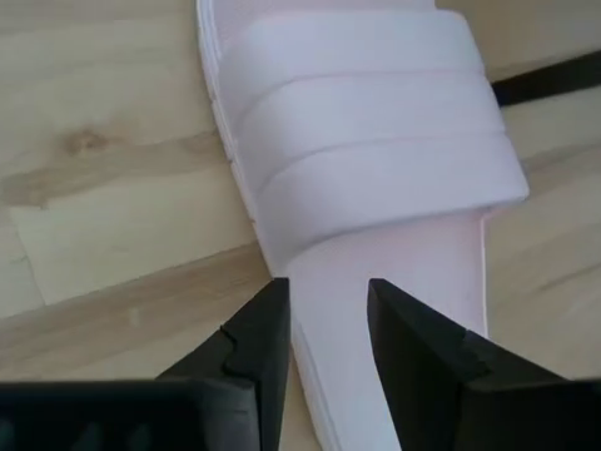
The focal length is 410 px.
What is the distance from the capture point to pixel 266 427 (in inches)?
2.66

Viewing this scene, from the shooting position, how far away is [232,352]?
0.216 ft

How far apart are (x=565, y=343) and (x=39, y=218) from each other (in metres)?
0.266

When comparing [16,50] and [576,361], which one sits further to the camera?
[576,361]

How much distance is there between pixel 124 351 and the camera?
145 millimetres

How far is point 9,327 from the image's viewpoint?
13.3 centimetres

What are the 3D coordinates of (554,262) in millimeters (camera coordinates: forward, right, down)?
(225, 141, 21)

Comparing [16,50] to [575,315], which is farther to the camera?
[575,315]

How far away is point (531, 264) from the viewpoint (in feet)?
0.717

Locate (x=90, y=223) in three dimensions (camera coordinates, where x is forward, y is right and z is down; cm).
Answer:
(14.1, -7.4, -0.1)

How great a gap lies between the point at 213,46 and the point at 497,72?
0.485 ft

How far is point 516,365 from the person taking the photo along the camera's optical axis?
0.206ft

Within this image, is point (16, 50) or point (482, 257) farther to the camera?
point (482, 257)

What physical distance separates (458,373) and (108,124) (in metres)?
0.136

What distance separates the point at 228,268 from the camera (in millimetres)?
159

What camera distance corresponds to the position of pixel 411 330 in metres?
0.077

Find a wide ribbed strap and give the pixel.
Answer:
(363,150)

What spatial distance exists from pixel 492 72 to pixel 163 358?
0.206 meters
